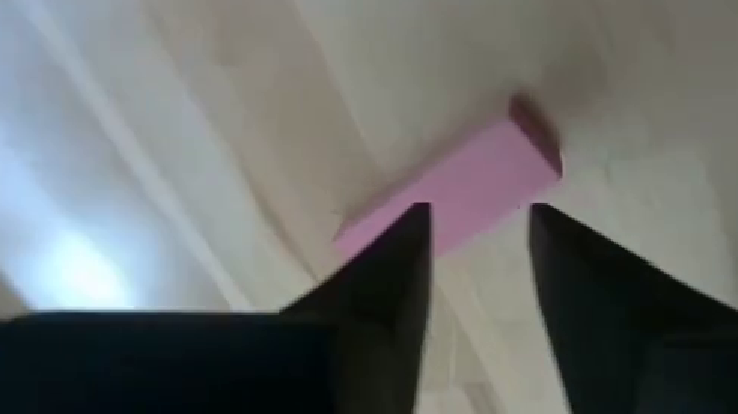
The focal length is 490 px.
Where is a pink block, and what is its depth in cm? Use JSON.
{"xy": [499, 167], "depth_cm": 14.4}
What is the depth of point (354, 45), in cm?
14.3
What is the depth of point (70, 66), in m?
0.169
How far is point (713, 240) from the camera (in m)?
0.146
